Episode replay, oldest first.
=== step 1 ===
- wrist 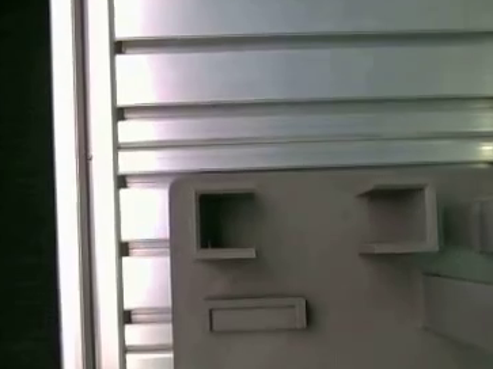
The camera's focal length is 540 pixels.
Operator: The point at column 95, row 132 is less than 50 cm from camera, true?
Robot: yes
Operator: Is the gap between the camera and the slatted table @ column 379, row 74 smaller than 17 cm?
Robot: no
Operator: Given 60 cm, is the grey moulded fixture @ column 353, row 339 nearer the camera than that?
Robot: yes
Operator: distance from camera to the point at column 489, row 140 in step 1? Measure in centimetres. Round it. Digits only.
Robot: 33
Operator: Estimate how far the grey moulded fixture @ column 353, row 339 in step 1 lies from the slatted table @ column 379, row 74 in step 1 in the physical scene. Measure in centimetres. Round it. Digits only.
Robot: 16
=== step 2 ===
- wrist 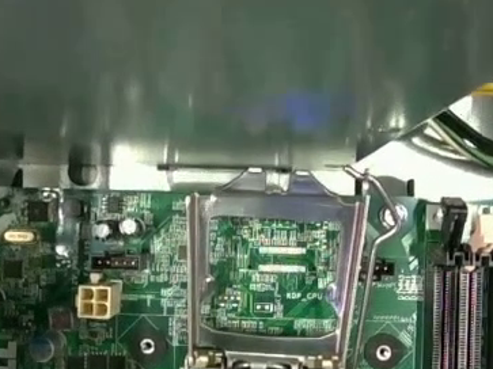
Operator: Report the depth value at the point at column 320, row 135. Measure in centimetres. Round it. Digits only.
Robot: 12
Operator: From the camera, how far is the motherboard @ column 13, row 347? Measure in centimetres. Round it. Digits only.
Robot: 17
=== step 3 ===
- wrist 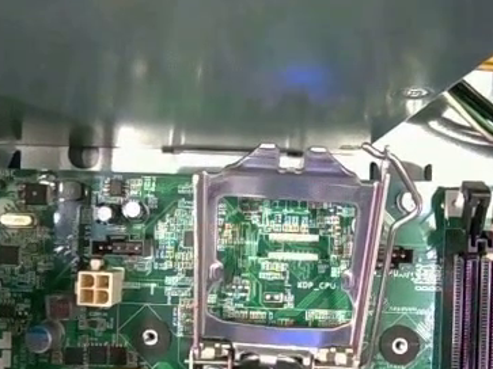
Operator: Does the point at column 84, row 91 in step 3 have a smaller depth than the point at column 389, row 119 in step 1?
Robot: yes
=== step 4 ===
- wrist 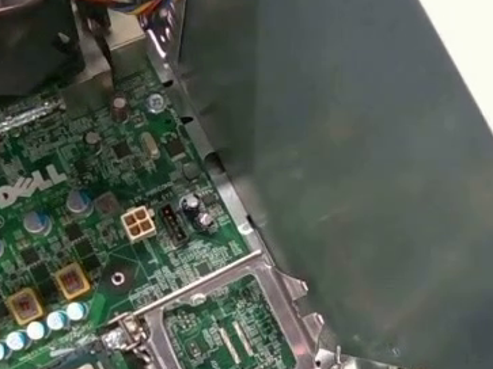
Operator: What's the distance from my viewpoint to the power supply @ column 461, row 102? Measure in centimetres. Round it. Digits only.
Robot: 8
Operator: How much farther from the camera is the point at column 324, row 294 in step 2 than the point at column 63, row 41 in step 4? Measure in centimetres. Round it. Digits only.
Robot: 2
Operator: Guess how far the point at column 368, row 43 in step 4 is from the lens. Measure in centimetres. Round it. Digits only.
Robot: 10
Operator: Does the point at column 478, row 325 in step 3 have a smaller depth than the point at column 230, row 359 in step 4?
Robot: yes
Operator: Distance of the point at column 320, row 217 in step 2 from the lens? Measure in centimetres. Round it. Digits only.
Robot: 14
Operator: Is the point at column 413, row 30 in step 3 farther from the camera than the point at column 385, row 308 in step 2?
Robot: no
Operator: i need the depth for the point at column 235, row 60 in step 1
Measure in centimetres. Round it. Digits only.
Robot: 33
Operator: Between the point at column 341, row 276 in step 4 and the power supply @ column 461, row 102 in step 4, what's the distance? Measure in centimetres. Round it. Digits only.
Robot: 9
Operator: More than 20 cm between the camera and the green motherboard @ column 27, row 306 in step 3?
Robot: no
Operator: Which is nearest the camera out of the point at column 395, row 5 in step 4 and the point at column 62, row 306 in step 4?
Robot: point at column 395, row 5 in step 4
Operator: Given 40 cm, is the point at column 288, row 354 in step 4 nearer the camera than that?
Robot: yes
